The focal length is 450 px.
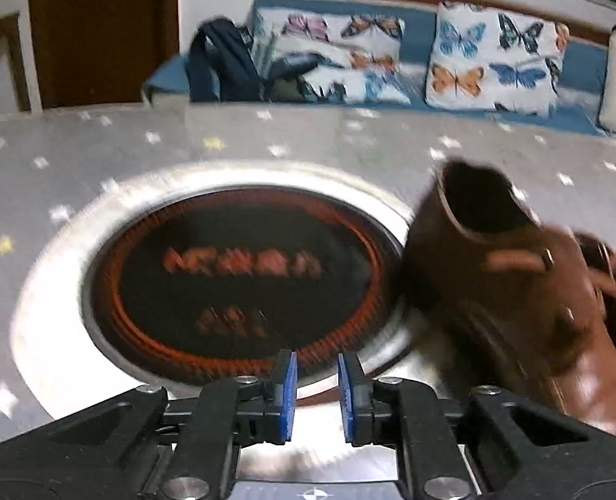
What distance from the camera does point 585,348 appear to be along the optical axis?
163 mm

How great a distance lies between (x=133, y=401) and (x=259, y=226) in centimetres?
26.9

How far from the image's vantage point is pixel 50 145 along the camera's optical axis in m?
0.48

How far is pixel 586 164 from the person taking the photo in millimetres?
495

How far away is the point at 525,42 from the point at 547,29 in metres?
0.14

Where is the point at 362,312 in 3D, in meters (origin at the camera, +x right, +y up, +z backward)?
(0.034, -0.039, -0.279)

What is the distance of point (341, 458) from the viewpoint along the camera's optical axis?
0.19 metres

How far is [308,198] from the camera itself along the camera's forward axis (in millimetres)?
389

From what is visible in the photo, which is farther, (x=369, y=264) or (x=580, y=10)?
(x=580, y=10)

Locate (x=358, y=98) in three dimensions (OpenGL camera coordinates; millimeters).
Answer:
(184, 557, -1568)

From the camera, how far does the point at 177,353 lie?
24.5 centimetres

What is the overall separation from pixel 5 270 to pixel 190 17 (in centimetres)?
191.0

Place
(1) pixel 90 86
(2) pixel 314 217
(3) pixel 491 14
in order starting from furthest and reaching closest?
(1) pixel 90 86
(3) pixel 491 14
(2) pixel 314 217

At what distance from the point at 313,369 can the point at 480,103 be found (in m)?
1.66

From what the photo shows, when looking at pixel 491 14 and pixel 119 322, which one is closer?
pixel 119 322

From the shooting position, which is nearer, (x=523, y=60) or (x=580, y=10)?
(x=523, y=60)

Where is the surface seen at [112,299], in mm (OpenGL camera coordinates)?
(-131, -33, -277)

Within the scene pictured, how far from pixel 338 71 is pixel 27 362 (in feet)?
5.18

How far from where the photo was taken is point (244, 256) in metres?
0.32

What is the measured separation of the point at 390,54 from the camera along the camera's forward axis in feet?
5.44

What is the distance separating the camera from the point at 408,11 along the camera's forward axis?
1.64m

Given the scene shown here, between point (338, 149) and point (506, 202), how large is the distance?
239 mm

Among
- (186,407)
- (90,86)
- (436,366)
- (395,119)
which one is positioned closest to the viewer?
(186,407)
